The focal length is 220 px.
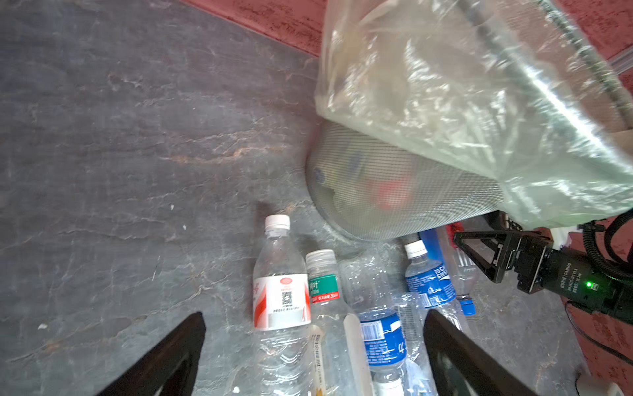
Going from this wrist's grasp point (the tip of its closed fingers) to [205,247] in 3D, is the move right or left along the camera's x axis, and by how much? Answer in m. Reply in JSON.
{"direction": "left", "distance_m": 0.136}

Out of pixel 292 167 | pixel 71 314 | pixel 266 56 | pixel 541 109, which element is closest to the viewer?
pixel 541 109

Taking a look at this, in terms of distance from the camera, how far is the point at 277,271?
0.245 metres

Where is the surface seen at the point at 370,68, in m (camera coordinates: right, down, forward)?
(0.036, -0.078, 0.144)

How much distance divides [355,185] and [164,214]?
243 mm

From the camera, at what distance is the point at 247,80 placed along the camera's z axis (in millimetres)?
398

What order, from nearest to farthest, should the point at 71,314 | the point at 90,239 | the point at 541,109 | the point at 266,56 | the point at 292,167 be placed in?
the point at 541,109, the point at 71,314, the point at 90,239, the point at 292,167, the point at 266,56

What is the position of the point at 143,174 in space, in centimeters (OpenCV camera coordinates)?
(-21.4, -2.6, 27.8)

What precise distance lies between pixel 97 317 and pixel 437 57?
35.2 cm

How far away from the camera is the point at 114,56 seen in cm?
31.6

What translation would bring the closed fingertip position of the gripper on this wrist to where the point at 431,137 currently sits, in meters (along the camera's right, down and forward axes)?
(0.077, -0.087, 0.050)

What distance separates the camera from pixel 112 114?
28.8 cm

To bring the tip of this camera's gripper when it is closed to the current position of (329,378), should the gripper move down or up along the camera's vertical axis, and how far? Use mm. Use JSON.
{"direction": "down", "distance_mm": 135}

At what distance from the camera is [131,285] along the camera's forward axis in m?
0.236

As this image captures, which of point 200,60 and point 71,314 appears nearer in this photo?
point 71,314

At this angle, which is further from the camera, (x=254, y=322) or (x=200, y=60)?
(x=200, y=60)

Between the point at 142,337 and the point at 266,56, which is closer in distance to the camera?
the point at 142,337

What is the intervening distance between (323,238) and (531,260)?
0.265 metres

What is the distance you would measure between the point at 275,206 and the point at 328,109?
0.203m

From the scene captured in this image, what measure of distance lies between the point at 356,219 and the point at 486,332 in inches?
13.57

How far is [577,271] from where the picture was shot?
0.837ft

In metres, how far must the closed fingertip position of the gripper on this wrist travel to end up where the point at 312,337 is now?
0.184

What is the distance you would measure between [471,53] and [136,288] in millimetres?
343

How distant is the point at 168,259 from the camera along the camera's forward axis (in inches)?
10.15

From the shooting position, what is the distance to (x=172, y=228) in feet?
0.887

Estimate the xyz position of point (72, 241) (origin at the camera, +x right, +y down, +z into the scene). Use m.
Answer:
(-0.252, 0.044, 0.230)

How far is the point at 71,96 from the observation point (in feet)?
0.906
